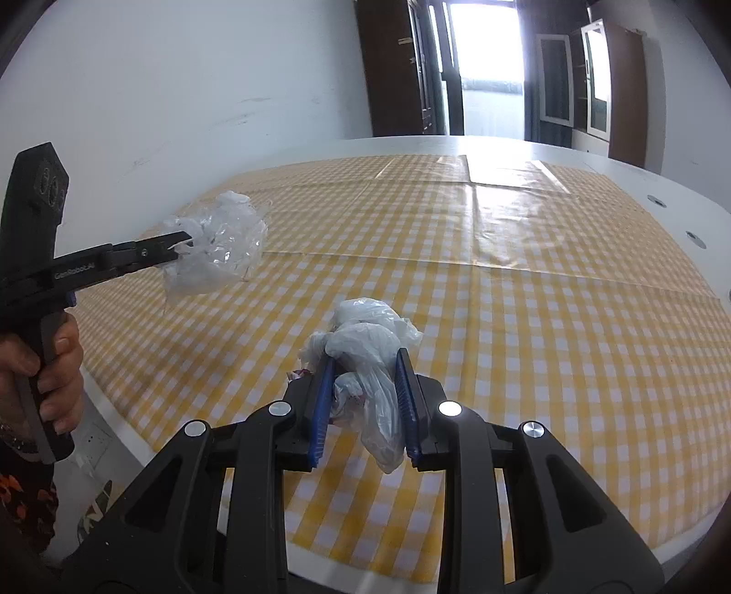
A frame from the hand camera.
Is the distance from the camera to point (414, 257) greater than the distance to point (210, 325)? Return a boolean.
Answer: true
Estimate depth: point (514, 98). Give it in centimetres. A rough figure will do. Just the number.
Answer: 234
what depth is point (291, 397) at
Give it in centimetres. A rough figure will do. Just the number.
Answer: 9
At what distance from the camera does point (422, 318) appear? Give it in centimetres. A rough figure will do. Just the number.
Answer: 22
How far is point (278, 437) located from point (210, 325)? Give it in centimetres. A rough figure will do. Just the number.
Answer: 23
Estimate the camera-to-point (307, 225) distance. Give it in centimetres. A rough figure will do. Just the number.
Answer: 40
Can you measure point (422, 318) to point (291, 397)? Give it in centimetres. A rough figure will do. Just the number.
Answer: 15
